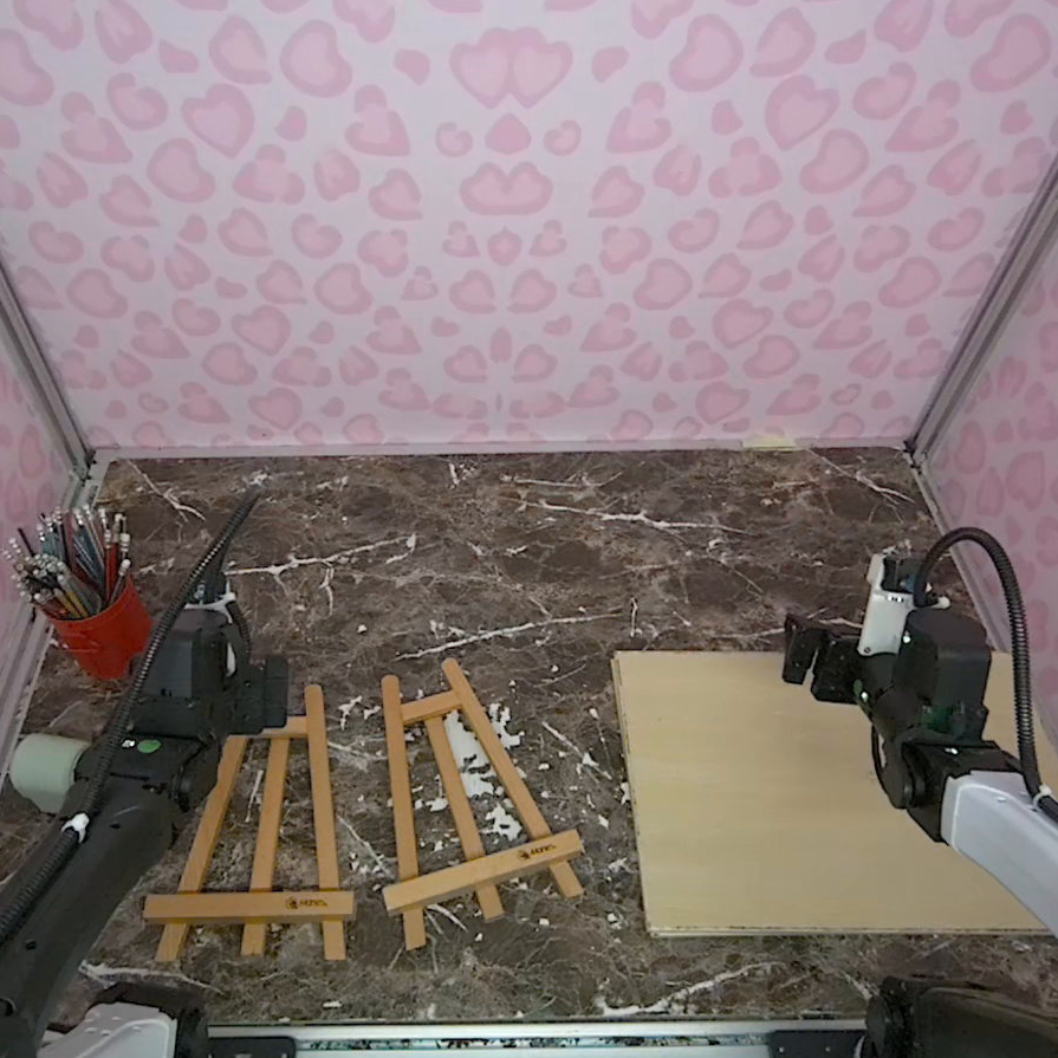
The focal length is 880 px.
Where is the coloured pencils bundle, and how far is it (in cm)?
(75, 562), 97.1 cm
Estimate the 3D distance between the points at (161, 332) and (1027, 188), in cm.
103.0
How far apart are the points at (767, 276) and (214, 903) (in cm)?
93.4
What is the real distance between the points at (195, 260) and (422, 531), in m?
0.430
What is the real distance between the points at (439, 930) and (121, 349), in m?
0.804
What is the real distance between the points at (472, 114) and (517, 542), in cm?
50.1
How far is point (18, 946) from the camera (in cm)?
46.0
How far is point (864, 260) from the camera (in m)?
1.057
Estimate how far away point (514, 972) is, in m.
0.813
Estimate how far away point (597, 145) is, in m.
0.952
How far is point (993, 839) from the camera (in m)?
0.578
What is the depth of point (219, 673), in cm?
68.5
